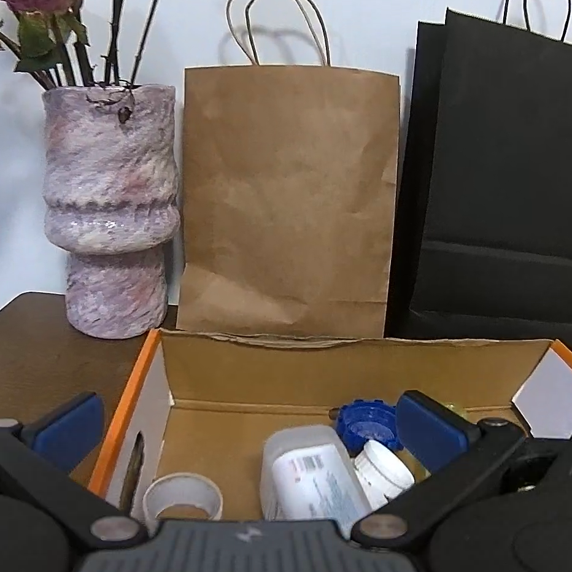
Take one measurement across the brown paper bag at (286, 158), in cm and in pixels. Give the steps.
Real span ≈ 20.3 cm
Endpoints: (183, 154), (396, 163)
Apparent span = √((396 − 183)² + (163 − 154)²) = 213 px
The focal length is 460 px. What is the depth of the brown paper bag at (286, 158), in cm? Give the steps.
Depth = focal length × real span / apparent span = 460 × 20.3 / 213 = 43.8 cm
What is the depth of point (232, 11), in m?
0.409
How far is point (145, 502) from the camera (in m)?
0.226
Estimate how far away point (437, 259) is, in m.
0.369
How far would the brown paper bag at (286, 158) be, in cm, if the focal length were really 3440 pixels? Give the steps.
Depth = focal length × real span / apparent span = 3440 × 20.3 / 213 = 327.8 cm
